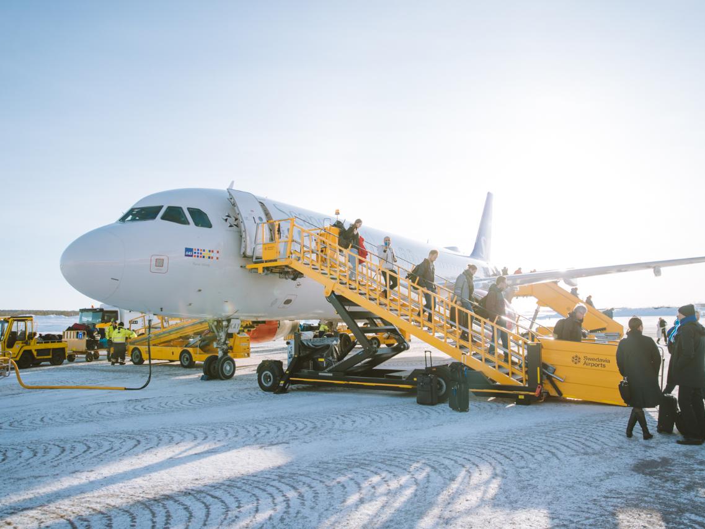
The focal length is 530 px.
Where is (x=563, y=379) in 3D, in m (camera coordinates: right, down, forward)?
(3.59, 1.96, 8.84)

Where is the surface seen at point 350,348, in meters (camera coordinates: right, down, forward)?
(-0.05, 1.90, 11.86)

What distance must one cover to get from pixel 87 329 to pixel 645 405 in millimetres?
25457

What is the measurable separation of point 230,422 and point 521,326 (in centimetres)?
578

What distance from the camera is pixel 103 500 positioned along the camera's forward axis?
4260mm

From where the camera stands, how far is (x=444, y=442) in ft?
20.0

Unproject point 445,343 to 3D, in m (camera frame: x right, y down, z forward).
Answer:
(1.71, 1.46, 9.64)

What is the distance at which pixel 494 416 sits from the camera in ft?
25.5

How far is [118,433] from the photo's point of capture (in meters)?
6.84

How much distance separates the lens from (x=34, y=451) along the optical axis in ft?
19.6

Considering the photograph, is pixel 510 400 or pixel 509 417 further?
pixel 510 400

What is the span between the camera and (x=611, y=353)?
27.3 ft

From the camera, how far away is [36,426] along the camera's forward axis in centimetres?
741

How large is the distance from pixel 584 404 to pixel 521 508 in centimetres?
551

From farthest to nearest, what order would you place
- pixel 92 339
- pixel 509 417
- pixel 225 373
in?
pixel 92 339 > pixel 225 373 > pixel 509 417

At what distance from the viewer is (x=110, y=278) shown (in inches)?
403

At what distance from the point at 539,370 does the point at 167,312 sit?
25.5 ft

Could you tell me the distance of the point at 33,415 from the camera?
834cm

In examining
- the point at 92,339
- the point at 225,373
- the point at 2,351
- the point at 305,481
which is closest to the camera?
the point at 305,481

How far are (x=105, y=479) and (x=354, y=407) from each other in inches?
177

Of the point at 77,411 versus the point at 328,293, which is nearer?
the point at 77,411

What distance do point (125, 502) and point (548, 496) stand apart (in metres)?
3.35
